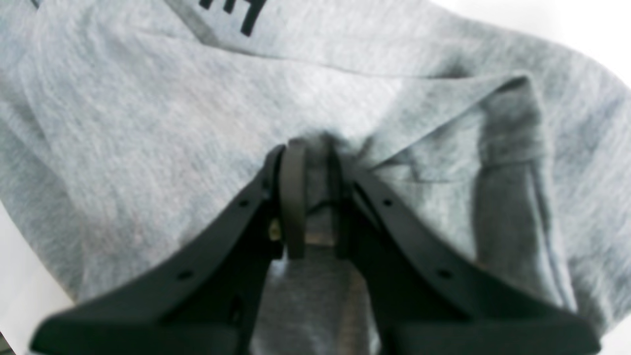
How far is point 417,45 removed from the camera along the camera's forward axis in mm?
116

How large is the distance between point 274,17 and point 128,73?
7.6cm

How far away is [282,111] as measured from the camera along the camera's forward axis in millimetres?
121

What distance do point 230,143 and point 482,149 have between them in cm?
11.0

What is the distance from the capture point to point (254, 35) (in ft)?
0.410

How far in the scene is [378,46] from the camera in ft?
0.388

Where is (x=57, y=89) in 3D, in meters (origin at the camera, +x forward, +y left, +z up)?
(0.135, 0.131, 0.044)

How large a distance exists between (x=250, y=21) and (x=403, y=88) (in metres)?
0.077

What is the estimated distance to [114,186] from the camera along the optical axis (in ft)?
0.428

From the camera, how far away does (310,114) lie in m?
0.118

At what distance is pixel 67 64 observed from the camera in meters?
0.134

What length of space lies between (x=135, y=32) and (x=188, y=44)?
28 millimetres

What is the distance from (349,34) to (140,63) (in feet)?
0.330

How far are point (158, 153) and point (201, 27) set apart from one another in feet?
0.208

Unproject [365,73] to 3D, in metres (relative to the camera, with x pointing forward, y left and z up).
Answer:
(0.120, -0.022, 0.047)

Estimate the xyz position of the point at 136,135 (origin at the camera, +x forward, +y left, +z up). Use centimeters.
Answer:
(13.0, 8.7, 2.0)

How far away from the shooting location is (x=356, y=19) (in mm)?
119

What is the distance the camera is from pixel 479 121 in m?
0.113
